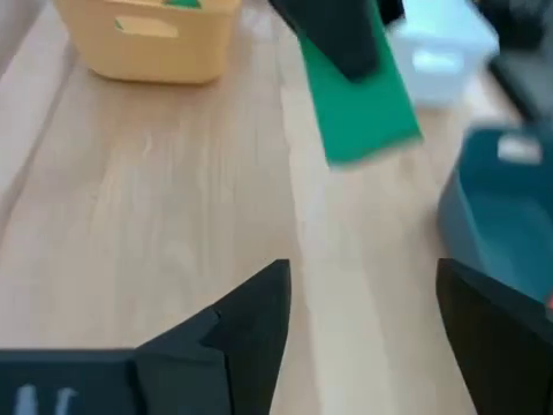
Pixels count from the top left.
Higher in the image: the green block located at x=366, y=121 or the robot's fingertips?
The green block located at x=366, y=121.
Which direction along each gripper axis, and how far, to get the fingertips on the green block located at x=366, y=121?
0.3cm to the right / 4.1cm up / 2.4cm forward.
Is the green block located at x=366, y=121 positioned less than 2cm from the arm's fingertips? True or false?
False.
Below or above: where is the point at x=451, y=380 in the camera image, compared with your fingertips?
Below.
